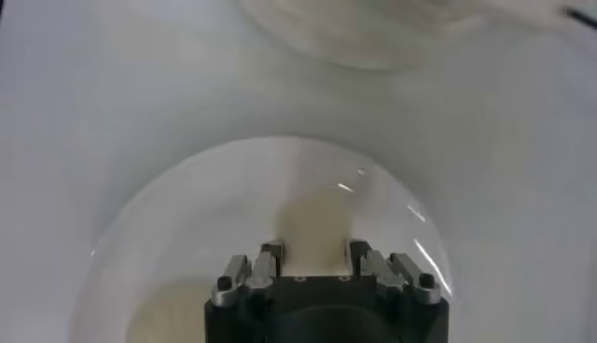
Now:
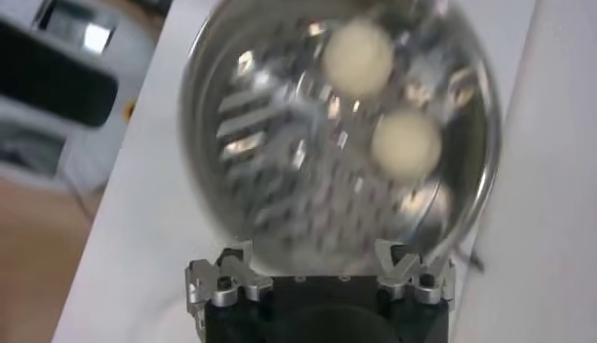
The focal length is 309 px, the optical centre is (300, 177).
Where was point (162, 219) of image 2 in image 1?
[123, 44]
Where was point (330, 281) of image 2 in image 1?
on the gripper
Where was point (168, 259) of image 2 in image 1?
[143, 114]
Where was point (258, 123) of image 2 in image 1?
out of view
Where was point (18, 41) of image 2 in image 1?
out of view
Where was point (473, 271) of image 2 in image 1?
out of view
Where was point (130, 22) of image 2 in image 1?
out of view
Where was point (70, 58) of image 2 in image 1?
out of view
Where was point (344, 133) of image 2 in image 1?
out of view
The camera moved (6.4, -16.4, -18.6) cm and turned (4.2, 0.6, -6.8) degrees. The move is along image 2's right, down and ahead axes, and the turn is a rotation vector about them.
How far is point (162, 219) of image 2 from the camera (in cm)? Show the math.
Same point in image 1: (123, 44)
Lens distortion: small
Without the rotation = (123, 44) rotated by (-4.2, -0.6, 6.8) degrees = (139, 50)
Parallax in y = 50 - 219 = -169 px
Pixels from centre = 50 - 177 = -127 px
Depth = (focal length · move down - pixels from centre · move ahead) / parallax = (309 · (-16.4) - (-127) · (-18.6)) / (-169) = (-5067.6 - 2362.2) / (-169) = -7429.8 / (-169) = 44.0 cm
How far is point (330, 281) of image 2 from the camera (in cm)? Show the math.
Same point in image 1: it moves with the camera, so can't triangulate
Estimated depth ≈ 16.3 cm
